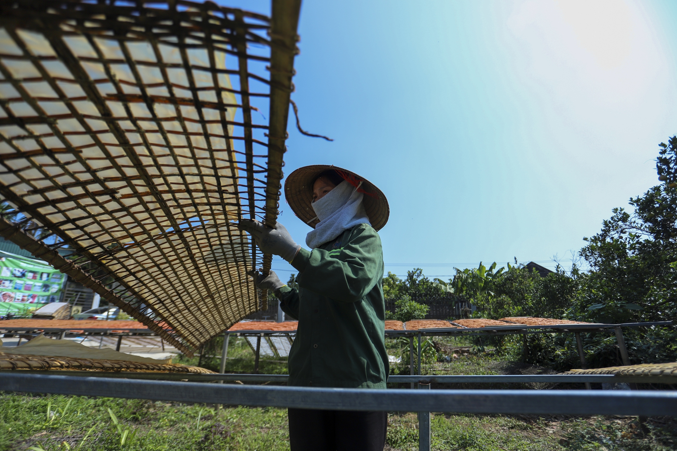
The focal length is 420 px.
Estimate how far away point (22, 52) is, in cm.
87.0
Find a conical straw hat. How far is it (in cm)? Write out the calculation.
Location: (304, 196)
Edges: (284, 186), (388, 208)
Span in pixels = √((388 - 284)² + (208 - 186)²) = 106 px
Actual span ≈ 46.3 cm
Distance = focal length × actual span / span in pixels = 420 × 46.3 / 106 = 183.5 cm
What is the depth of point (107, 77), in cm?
97.4
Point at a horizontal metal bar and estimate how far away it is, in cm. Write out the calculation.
Location: (526, 327)
Edges: (386, 333), (670, 323)
Span in pixels = √((670 - 386)² + (333 - 323)²) = 284 px
Actual span ≈ 286.6 cm
Distance = focal length × actual span / span in pixels = 420 × 286.6 / 284 = 423.8 cm
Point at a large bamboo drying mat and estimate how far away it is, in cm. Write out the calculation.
Location: (540, 321)
Edges: (499, 319), (593, 323)
Span in pixels = √((593 - 499)² + (323 - 319)²) = 94 px
Actual span ≈ 106.2 cm
Distance = focal length × actual span / span in pixels = 420 × 106.2 / 94 = 474.5 cm
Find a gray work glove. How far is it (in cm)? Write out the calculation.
Location: (270, 238)
Edges: (239, 221), (296, 252)
Span in pixels = √((296 - 239)² + (252 - 221)²) = 65 px
Actual span ≈ 21.3 cm
Distance = focal length × actual span / span in pixels = 420 × 21.3 / 65 = 137.6 cm
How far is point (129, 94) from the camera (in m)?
1.016
